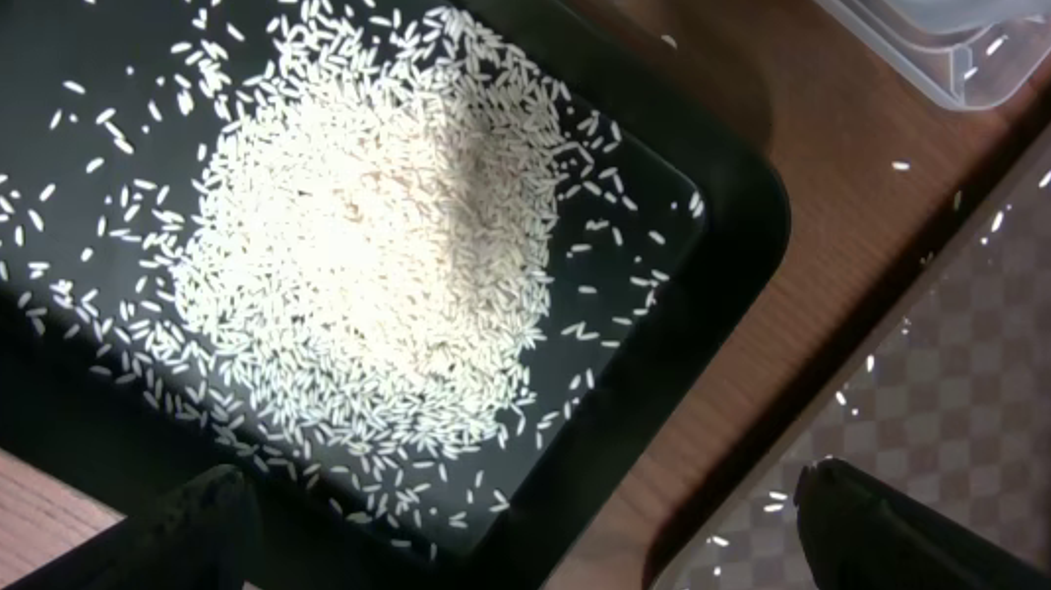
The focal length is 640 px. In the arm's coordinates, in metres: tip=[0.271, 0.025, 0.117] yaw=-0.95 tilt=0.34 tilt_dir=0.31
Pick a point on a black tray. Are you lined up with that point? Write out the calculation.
Black tray: at (20, 392)
Going straight down, the gripper lands at: (482, 324)
Offset right in the image: about -0.141 m
Offset up in the image: about -0.017 m
Image right, in the arm's axes = (cos(yaw), sin(yaw)) = (cos(-0.95), sin(-0.95)) = (0.582, -0.813)
Image up, in the arm's axes = (-sin(yaw), cos(yaw)) = (0.813, 0.582)
Move = offset right * image right + offset up * image up = -0.141 * (0.582, -0.813) + (-0.017) * (0.813, 0.582) = (-0.096, 0.105) m
Target = tip + move = (0.271, 0.025) + (-0.096, 0.105) = (0.175, 0.130) m
Distance to move = sqrt((-0.096)^2 + 0.105^2) = 0.142 m
Lined up (within 0.02 m)? 0.142 >= 0.02, so no
